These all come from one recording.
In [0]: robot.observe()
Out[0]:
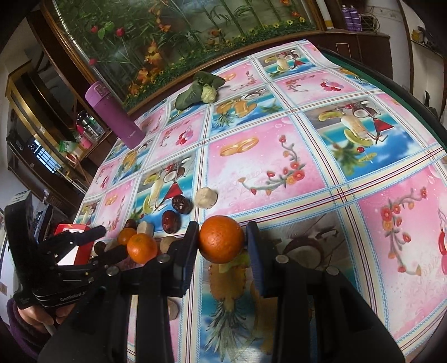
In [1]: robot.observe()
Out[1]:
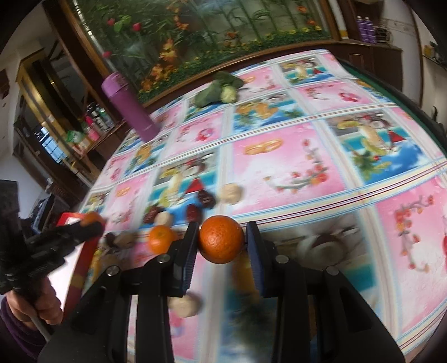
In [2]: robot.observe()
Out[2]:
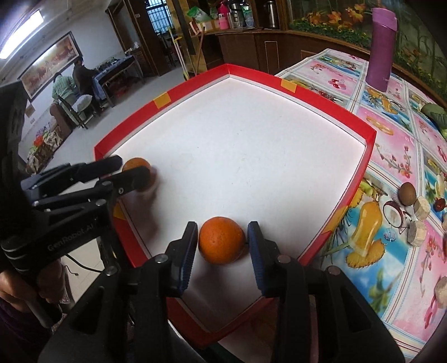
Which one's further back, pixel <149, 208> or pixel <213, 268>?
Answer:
Pixel <149, 208>.
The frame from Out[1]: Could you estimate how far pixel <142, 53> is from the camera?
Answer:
0.952 m.
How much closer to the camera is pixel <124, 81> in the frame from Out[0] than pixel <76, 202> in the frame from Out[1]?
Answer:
1.724 m.
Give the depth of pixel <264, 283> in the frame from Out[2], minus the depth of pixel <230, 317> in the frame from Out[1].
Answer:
-0.041 m.
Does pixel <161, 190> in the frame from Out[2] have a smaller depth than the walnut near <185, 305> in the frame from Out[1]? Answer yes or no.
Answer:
No.
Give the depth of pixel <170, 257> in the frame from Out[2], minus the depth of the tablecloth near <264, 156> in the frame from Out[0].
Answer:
-0.107 m.
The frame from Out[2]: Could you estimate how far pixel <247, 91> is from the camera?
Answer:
0.233 m.
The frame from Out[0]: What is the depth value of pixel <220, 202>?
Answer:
0.177 m.
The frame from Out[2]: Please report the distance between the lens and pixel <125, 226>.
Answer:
0.132 m.
